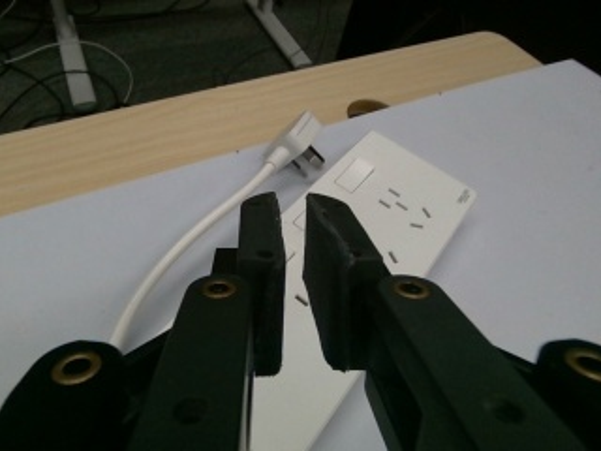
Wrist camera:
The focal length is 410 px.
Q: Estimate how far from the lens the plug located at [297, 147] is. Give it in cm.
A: Maybe 26.6 cm.
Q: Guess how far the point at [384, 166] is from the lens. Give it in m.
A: That's 0.276 m.
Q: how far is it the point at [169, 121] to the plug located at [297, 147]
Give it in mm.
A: It comes to 132 mm.
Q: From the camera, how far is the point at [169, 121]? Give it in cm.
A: I'd estimate 33.3 cm.
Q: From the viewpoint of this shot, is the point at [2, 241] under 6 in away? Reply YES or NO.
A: NO
